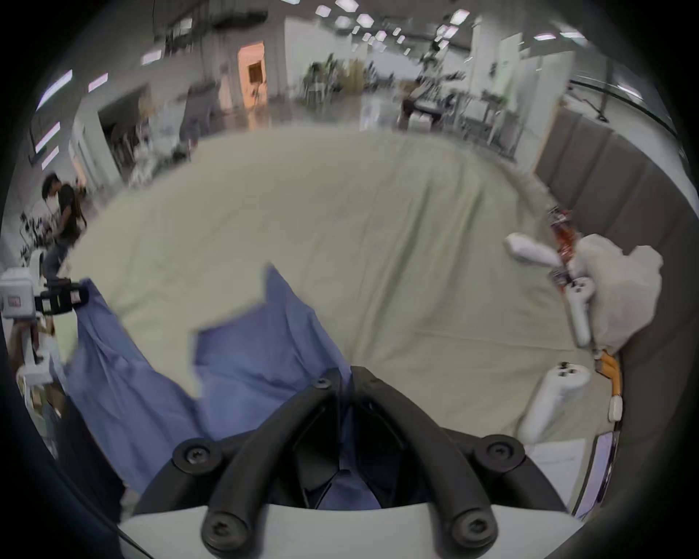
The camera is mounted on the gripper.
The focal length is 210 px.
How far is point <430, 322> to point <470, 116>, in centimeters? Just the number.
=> 504.5
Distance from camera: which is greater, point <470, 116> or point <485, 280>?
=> point <470, 116>
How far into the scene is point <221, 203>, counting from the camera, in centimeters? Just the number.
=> 35.6
